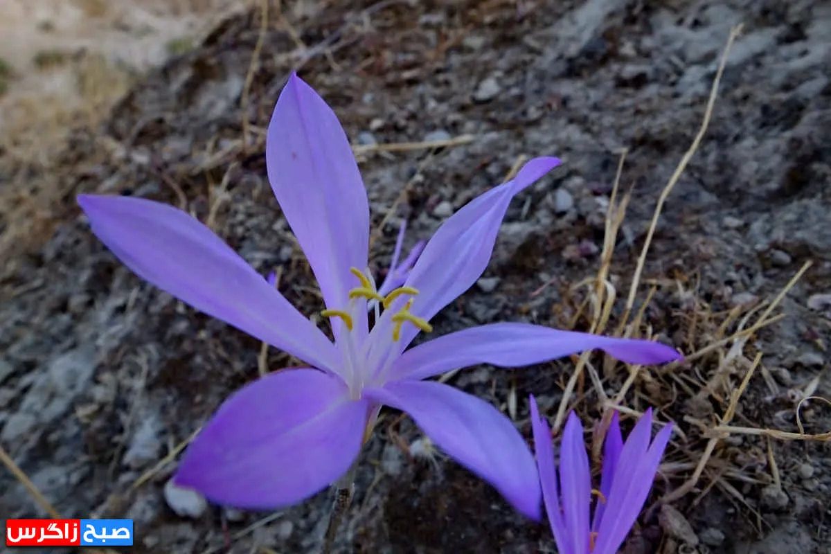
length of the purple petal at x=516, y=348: 35mm.
